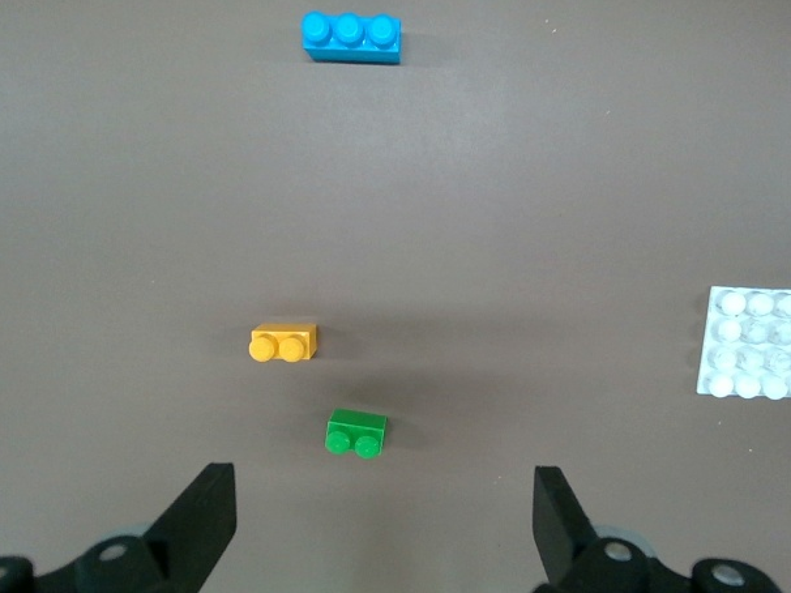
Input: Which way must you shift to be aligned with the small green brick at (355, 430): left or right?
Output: left
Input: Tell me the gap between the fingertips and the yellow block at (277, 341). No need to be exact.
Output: around 39 centimeters
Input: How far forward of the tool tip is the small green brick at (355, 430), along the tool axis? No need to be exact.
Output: around 38 centimeters
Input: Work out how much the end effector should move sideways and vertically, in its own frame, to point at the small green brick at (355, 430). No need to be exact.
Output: 6 centimeters to the left; 13 centimeters down
